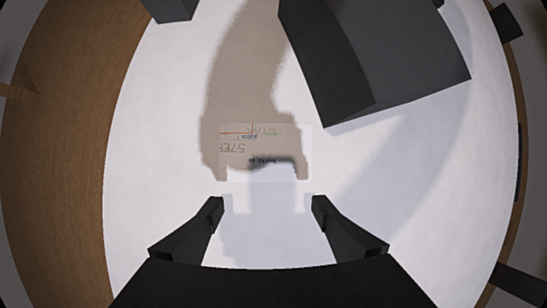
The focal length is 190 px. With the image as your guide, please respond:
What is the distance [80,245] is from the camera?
2.630 ft

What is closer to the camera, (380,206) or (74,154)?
(380,206)

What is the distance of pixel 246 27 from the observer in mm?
176

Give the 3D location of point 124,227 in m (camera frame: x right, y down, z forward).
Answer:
(-0.173, 0.085, 0.164)

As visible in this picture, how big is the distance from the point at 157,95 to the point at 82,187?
1.366 m

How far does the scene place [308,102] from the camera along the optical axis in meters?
0.177

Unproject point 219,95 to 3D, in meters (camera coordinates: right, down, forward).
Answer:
(-0.052, -0.056, 0.173)

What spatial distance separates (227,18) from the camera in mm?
175

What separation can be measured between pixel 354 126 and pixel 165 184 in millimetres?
198

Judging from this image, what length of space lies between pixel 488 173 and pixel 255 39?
1.488ft

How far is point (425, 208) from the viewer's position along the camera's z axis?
183mm

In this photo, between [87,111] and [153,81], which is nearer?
[153,81]

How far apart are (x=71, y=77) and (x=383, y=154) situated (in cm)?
193.7

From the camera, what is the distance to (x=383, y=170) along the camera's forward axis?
0.180 m

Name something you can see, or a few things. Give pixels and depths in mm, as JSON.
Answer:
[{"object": "box", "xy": [370, 53], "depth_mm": 85}]

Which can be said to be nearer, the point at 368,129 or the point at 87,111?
the point at 368,129

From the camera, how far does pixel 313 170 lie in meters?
0.176

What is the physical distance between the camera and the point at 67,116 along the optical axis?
815 mm
